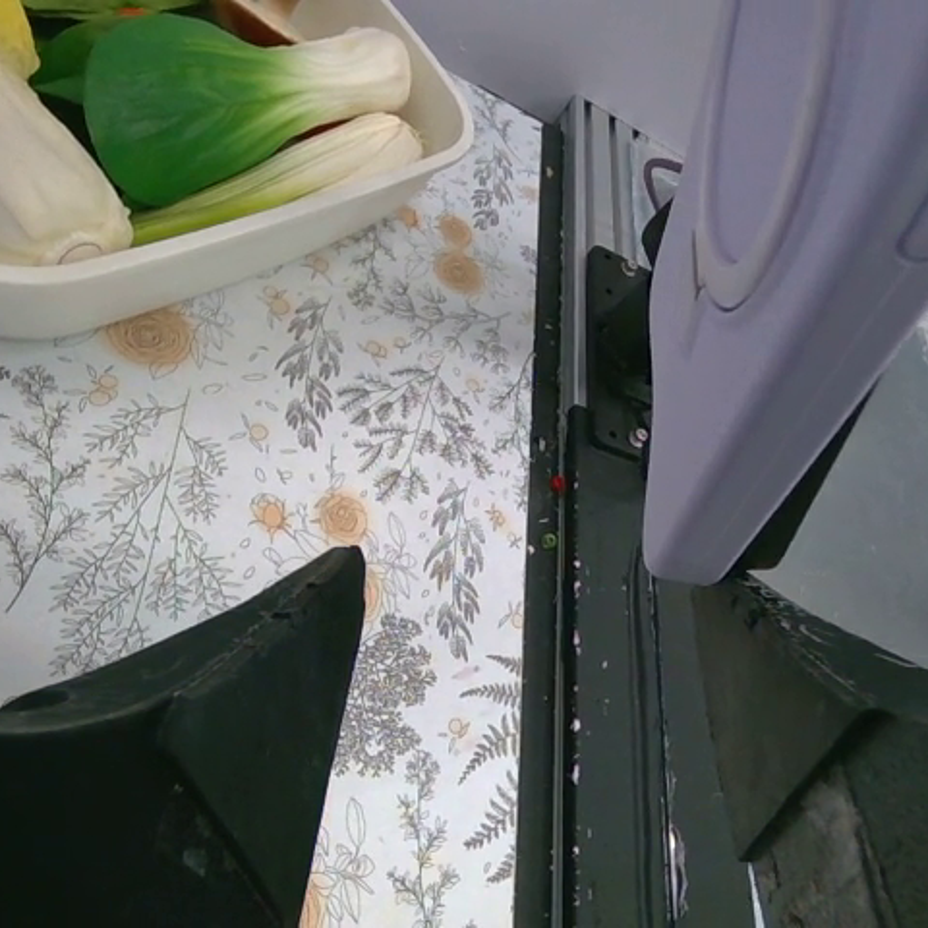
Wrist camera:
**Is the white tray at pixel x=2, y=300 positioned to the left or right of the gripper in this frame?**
Left.

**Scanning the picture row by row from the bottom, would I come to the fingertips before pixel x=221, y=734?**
No.

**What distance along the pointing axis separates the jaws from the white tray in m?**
0.170 m.

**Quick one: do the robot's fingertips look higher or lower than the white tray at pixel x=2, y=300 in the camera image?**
Lower.

